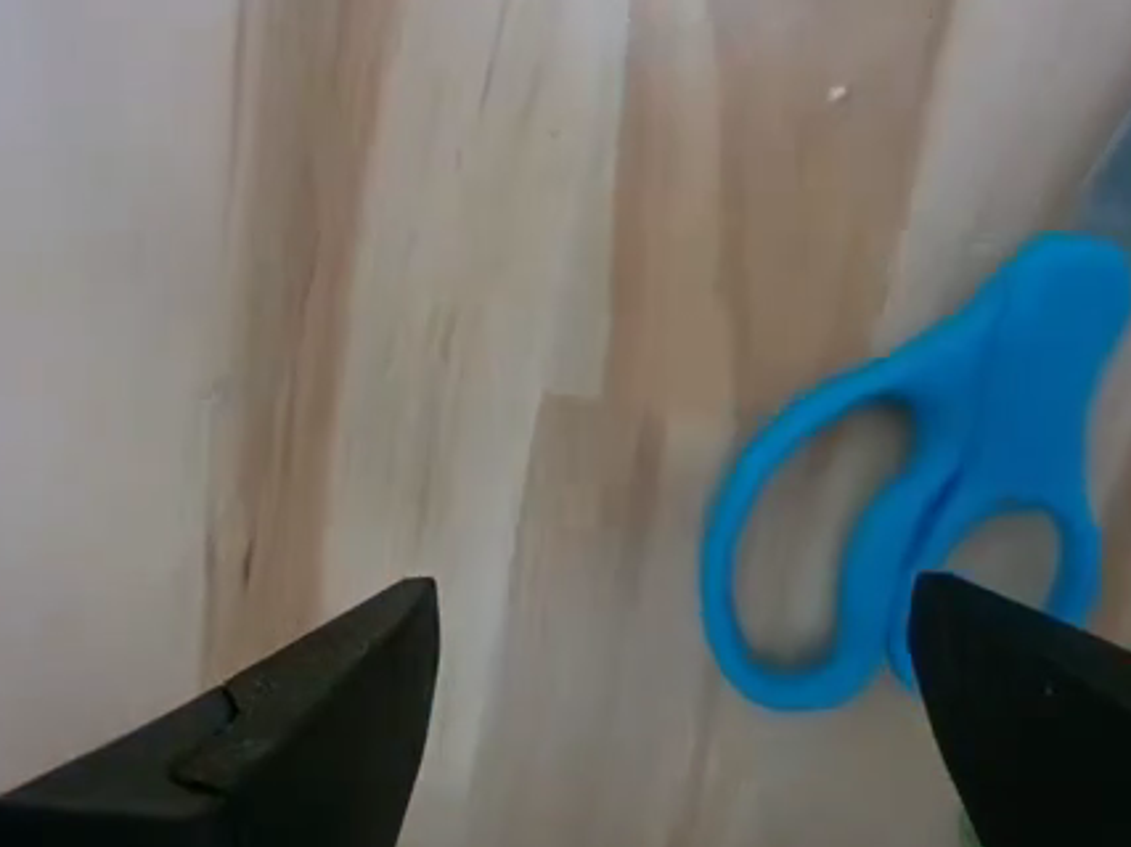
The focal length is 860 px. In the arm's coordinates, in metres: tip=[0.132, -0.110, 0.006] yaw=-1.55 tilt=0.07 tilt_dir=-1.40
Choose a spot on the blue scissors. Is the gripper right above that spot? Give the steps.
Blue scissors: pixel (991, 377)
Spot straight below the gripper: (655, 532)
Error right in the picture ≈ 0.048 m
Error up in the picture ≈ 0.025 m
Picture right, in the arm's axes = (cos(yaw), sin(yaw)) = (cos(-1.55), sin(-1.55)) = (0.021, -1.000)
Picture up, in the arm's axes = (-sin(yaw), cos(yaw)) = (1.000, 0.021)
Move = error right × picture right + error up × picture up = 0.048 × (0.021, -1.000) + 0.025 × (1.000, 0.021) = (0.026, -0.047) m
New position = tip + move = (0.132, -0.110) + (0.026, -0.047) = (0.158, -0.157) m
Distance to move = √(0.026² + (-0.047)²) = 0.054 m
Lined up (within 0.02 m)? 0.054 ≥ 0.02, so no
